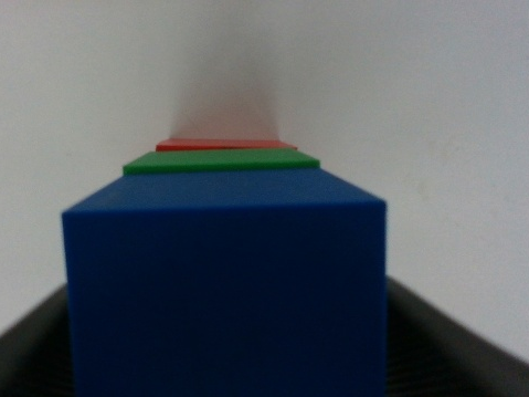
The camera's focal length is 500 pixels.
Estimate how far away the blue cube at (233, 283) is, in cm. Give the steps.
Physical size ≈ 5.8 cm
Endpoints: (69, 283), (384, 283)
Size in the image = 384 − 69 = 315 px
Distance = focal length × physical size ÷ size in the image = 500 × 5.8 ÷ 315 = 9.2 cm
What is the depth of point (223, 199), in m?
0.09
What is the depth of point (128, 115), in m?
0.21
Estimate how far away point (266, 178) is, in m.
0.13
